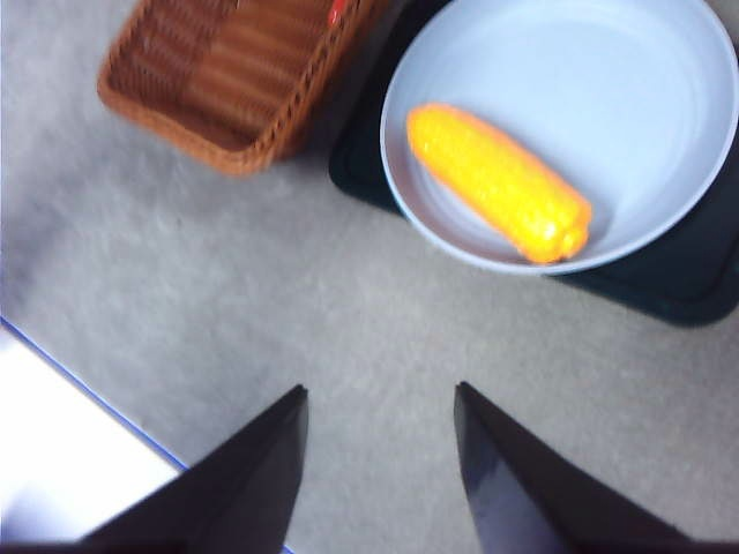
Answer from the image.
If the gripper's lateral error is its position minus the orange-yellow corn's, with leftward positive in the camera view, is that error positive or negative?
Answer: Positive.
To push the blue plate at <624, 81> off the farther of the photo's left and right edges, which side of it do I poke, left or right?
Answer: Right.
